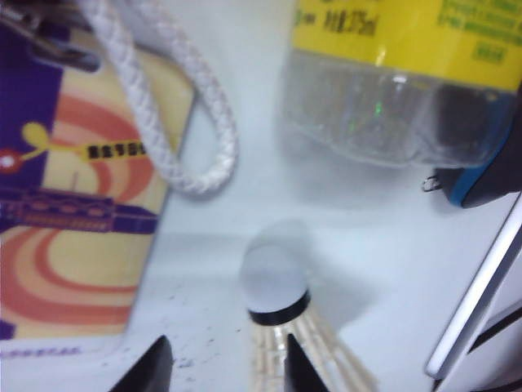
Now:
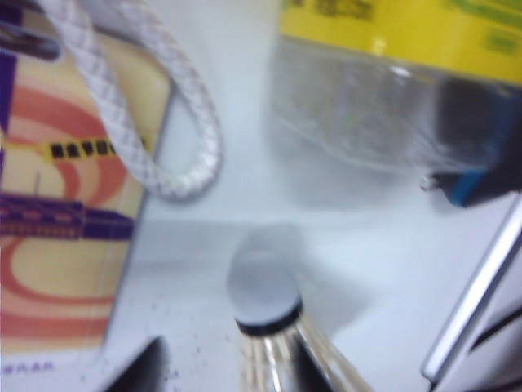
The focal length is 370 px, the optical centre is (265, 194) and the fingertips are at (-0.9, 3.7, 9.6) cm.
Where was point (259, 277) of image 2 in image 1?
[270, 270]
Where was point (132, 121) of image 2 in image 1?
[162, 125]
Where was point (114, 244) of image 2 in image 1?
[139, 237]
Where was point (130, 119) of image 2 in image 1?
[160, 123]
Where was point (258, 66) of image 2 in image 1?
[272, 74]
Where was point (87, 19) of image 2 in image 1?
[129, 37]
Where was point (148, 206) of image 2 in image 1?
[169, 202]
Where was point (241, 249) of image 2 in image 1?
[254, 243]
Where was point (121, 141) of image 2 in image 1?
[152, 143]
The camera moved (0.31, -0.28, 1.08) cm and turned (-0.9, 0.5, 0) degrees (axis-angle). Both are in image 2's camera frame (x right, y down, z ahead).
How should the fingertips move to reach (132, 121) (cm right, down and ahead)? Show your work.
Match in image 1: (162, 125)
Lens distortion: small
Without the rotation = (162, 125) rotated by (0.9, -0.5, 0) degrees = (158, 119)
Disparity in x = 158 − 132 = 26 px
Pixels from centre = 158 − 265 = -107 px
Depth = (focal length × move right − pixels from centre × move ahead) / disparity = (370 × 0.31 − (-107) × 1.08) / 26 = (114.7 − (-115.56)) / 26 = 230.26 / 26 = 8.9 cm
Right of the camera = (x − centre x) × depth / focal length = (132 − 265) × 8.9 / 370 = -3.2 cm
Down from the camera = (y − centre y) × depth / focal length = (121 − 194) × 8.9 / 370 = -1.8 cm
From the fingertips = (right, down, depth) − fingertips = (-3.2, -1.8, 8.9) − (-0.9, 3.7, 9.6) = (-2.3, -5.5, -0.7) cm
Would closing now pinch that exact spot? no
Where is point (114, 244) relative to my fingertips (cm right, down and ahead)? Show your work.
Match in image 1: (139, 237)
Lens distortion: small
Without the rotation = (139, 237) rotated by (0.9, -0.5, 0) degrees = (136, 231)
Disparity in x = 136 − 114 = 22 px
Pixels from centre = 136 − 265 = -129 px
Depth = (focal length × move right − pixels from centre × move ahead) / disparity = (370 × 0.31 − (-129) × 1.08) / 22 = (114.7 − (-139.32)) / 22 = 254.02 / 22 = 11.5 cm
Right of the camera = (x − centre x) × depth / focal length = (114 − 265) × 11.5 / 370 = -4.7 cm
Down from the camera = (y − centre y) × depth / focal length = (244 − 194) × 11.5 / 370 = 1.6 cm
From the fingertips = (right, down, depth) − fingertips = (-4.7, 1.6, 11.5) − (-0.9, 3.7, 9.6) = (-3.8, -2.1, 1.9) cm
Would closing now pinch that exact spot? no
